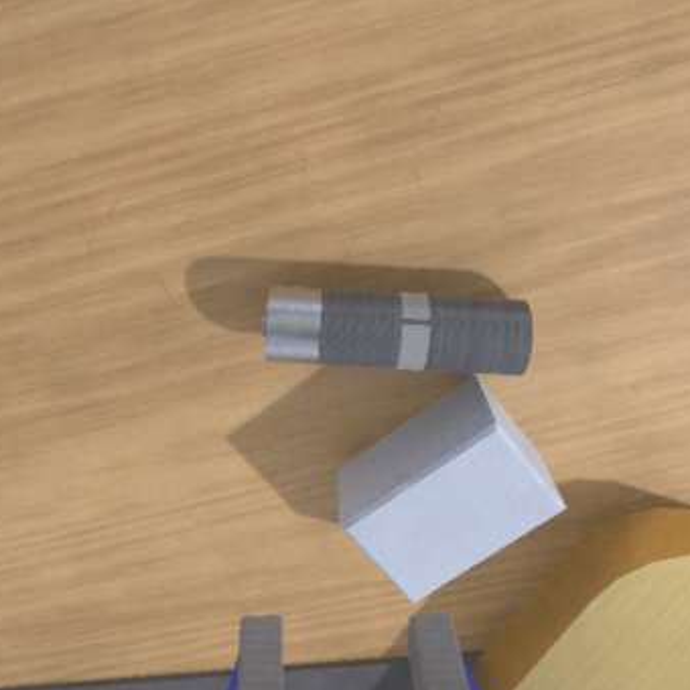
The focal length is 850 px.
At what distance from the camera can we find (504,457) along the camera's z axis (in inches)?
8.93

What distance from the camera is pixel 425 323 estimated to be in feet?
0.736

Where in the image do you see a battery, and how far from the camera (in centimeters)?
(396, 329), 22.4 centimeters

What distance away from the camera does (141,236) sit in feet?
0.759

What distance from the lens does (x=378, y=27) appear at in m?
0.212

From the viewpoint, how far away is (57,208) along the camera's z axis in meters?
0.227

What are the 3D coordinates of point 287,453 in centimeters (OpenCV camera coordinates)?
(-1.8, 3.3, 26.0)

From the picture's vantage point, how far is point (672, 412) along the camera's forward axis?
10.22 inches

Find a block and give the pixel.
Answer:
[445,492]

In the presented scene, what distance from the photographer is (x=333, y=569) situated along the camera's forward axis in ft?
0.911

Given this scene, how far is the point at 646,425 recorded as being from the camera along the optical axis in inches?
10.27
